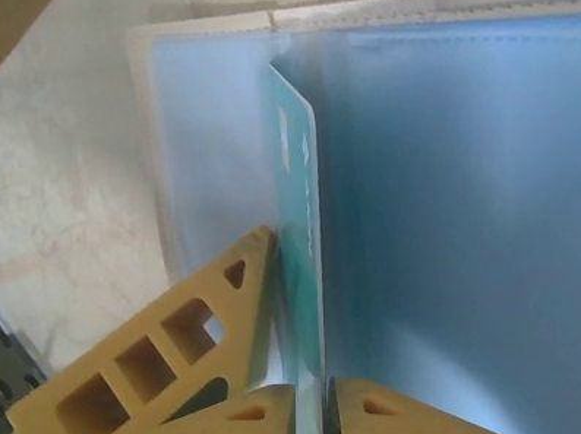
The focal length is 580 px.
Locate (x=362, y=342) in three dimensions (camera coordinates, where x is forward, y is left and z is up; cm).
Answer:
(12.5, -1.6, -2.7)

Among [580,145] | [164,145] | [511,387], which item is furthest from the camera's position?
[164,145]

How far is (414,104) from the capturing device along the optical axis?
9.4 centimetres

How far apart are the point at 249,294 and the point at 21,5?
10.9 cm

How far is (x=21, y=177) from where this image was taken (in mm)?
340

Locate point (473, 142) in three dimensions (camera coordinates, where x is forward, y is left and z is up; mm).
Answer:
(87, -28, 11)

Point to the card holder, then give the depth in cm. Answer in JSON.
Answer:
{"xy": [521, 218], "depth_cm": 8.4}

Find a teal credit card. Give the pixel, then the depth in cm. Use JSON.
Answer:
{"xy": [299, 189], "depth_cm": 10.8}

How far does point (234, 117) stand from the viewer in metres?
0.139

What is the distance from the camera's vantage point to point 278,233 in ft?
0.436

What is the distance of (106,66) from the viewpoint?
0.200 meters

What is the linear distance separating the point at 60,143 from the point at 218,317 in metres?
0.179

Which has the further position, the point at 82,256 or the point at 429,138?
the point at 82,256

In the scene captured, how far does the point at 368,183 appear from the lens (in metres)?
0.108

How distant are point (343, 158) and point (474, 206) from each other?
3.1 cm

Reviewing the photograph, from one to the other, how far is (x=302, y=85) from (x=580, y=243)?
0.201 feet

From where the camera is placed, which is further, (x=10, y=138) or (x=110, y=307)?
(x=10, y=138)

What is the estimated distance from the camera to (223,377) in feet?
0.367

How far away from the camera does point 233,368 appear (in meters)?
0.113
